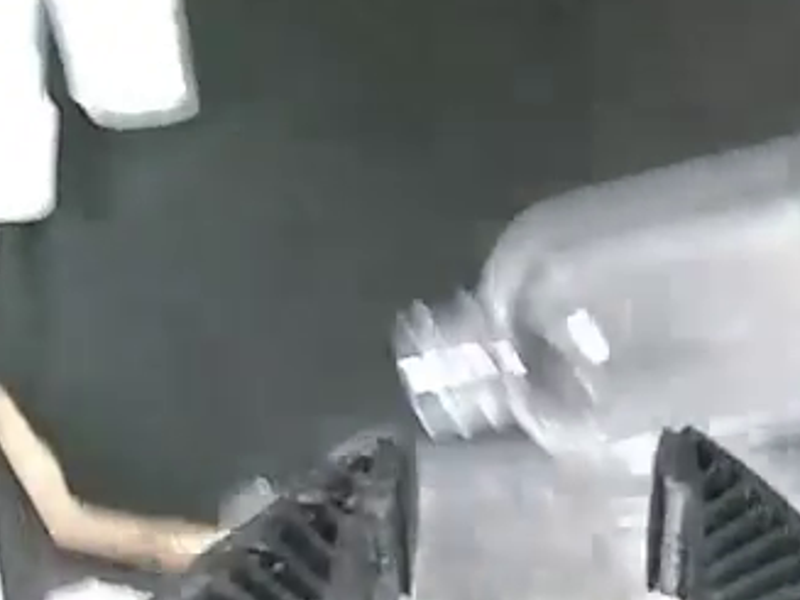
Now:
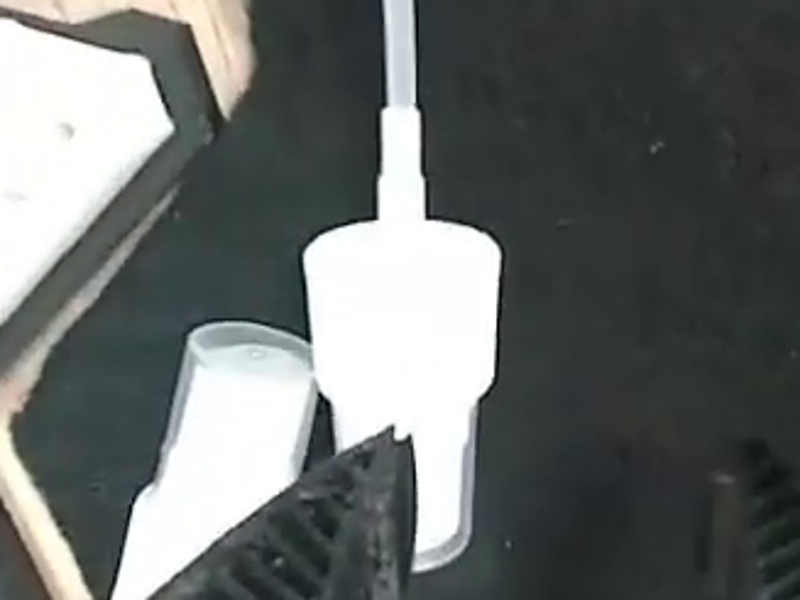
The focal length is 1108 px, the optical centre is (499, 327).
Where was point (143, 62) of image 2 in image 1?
out of view
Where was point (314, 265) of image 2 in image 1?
out of view
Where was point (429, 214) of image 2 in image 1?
out of view
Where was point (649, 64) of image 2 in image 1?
out of view
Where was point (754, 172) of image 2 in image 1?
out of view
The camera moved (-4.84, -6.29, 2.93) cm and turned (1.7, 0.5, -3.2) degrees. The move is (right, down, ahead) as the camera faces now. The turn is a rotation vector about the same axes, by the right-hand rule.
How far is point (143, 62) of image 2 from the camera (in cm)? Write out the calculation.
Match in image 1: out of view, so can't triangulate
Depth by eye: about 13.1 cm
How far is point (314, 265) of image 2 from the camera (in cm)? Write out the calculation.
Match in image 1: out of view, so can't triangulate
Depth by eye: about 13.5 cm
